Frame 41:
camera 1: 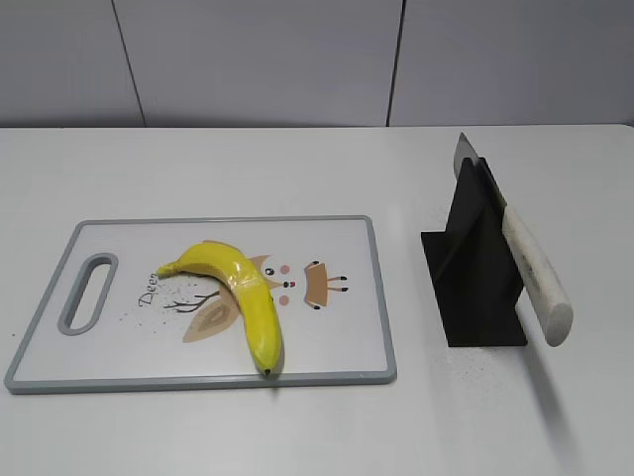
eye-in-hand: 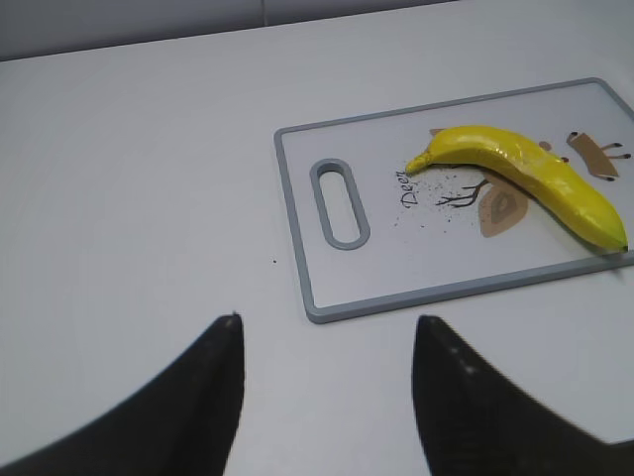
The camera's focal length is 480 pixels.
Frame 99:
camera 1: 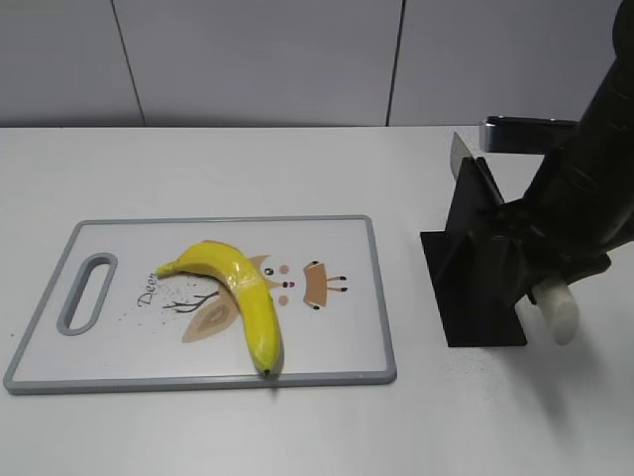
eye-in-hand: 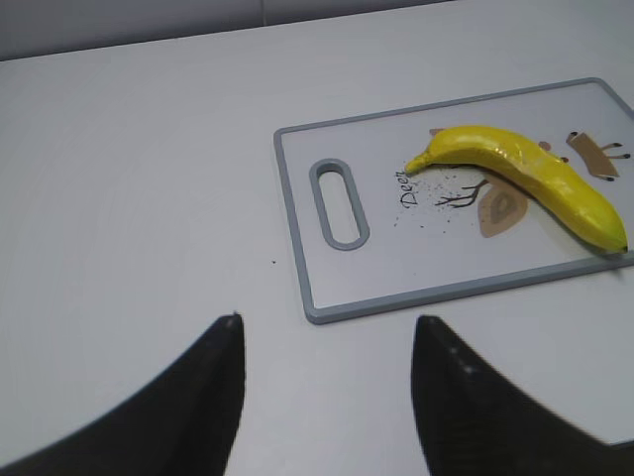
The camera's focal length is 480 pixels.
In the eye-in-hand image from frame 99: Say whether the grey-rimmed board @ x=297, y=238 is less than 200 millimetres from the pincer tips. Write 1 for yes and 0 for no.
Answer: 0
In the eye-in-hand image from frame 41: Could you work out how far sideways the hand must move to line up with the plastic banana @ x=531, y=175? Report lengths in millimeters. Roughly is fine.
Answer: 177 millimetres to the right
